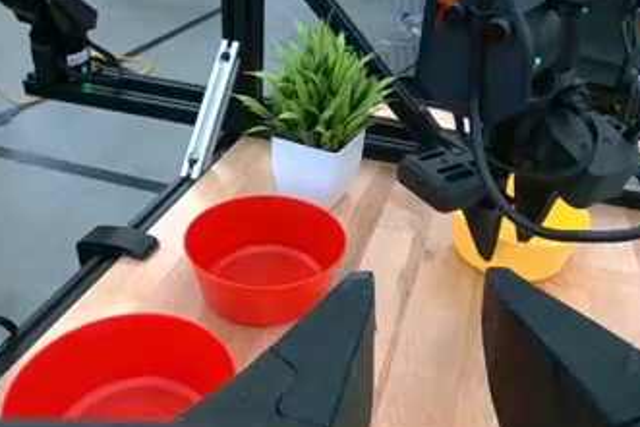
[request] how far ahead of the gripper tips is the top bowl at pixel <267, 240> along its axis
[reply] 37.5 centimeters
[request] For alignment with the top bowl at pixel <267, 240>, what lateral step should the arm take?
[reply] 9.0 centimeters to the left
